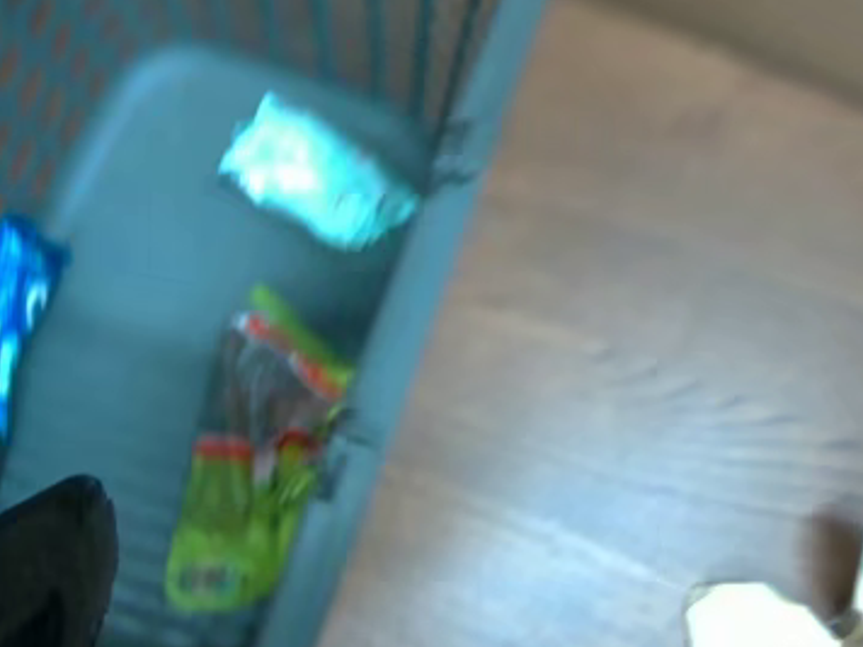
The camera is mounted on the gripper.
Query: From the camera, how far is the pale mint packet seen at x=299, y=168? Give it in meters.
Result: Approximately 0.483 meters
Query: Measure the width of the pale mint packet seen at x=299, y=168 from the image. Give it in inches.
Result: Approximately 2.3 inches
